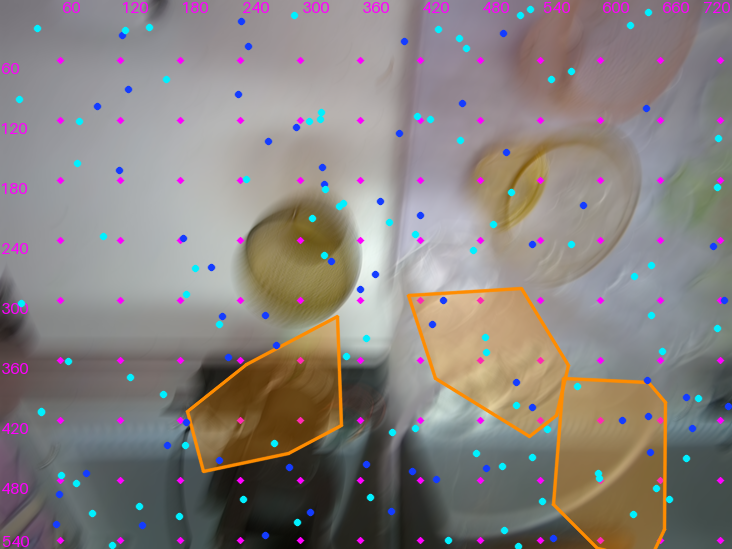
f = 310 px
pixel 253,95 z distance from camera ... 9.1 inches
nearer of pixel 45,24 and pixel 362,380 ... Pixel 45,24
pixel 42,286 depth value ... 11.5 inches
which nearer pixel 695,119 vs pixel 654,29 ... Pixel 654,29
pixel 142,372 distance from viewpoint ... 12.9 inches
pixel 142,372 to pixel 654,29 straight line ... 19.0 inches
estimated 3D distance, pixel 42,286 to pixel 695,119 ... 22.7 inches
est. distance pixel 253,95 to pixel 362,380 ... 10.3 inches
